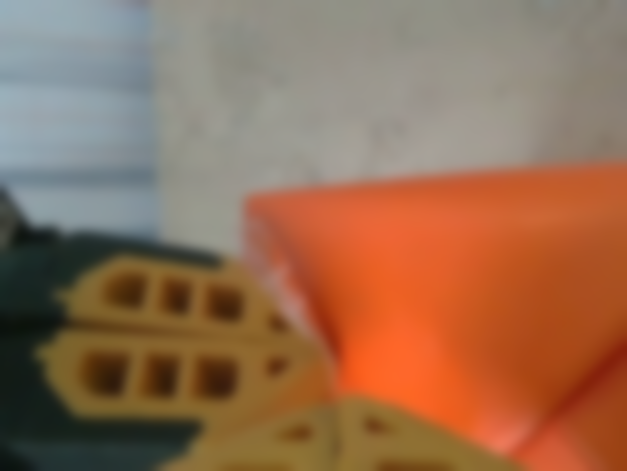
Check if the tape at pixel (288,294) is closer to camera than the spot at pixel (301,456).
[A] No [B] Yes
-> A
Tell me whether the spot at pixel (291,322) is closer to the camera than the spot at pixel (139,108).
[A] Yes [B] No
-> A
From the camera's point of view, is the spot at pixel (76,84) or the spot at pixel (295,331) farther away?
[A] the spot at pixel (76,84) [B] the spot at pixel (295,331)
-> A
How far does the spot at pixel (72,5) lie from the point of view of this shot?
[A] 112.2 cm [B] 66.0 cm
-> B
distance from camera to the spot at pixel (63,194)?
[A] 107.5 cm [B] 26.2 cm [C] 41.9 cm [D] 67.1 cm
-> D
